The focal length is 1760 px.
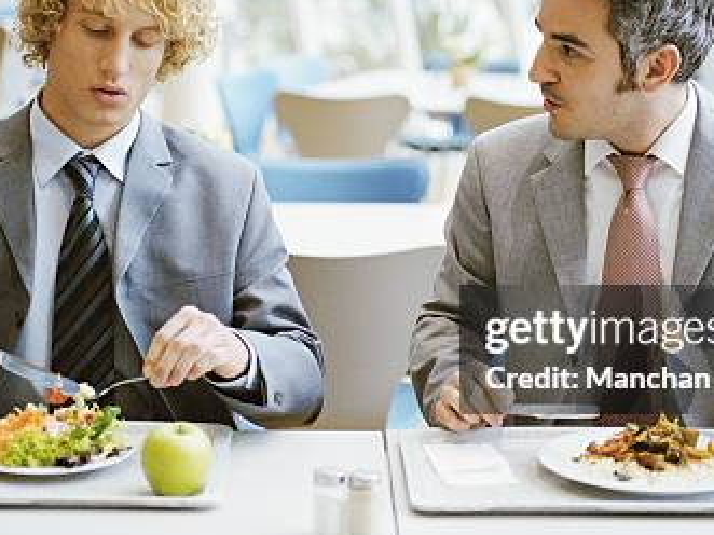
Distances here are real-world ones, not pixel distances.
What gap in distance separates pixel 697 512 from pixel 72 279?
0.96 metres

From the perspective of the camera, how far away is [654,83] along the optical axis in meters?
2.50

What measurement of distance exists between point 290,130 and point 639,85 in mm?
3934

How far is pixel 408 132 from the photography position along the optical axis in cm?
722

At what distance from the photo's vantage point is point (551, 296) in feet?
8.48

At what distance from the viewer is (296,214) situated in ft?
13.4

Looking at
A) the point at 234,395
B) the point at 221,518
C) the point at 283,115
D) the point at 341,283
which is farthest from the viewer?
the point at 283,115

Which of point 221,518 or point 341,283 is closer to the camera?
point 221,518

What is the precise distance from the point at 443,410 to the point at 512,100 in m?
3.91

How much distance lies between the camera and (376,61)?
1112 cm

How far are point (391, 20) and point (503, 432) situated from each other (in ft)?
27.3

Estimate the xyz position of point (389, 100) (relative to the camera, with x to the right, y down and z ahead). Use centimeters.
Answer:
(11, -58, 614)

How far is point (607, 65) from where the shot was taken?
2466 millimetres

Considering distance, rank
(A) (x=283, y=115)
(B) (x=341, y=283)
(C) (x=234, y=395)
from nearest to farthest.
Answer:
(C) (x=234, y=395) → (B) (x=341, y=283) → (A) (x=283, y=115)

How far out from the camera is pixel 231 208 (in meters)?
2.59

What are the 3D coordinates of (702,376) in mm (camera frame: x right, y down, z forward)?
(474, 149, 2433)

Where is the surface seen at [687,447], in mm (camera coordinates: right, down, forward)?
(406, 221, 2184)

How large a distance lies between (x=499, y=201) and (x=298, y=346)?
38 centimetres

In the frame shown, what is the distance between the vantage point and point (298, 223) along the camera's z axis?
3.98 m

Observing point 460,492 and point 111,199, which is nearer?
point 460,492

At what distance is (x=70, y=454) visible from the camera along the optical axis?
7.00 ft

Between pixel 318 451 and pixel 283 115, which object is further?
pixel 283 115

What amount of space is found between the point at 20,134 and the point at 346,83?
16.1 feet
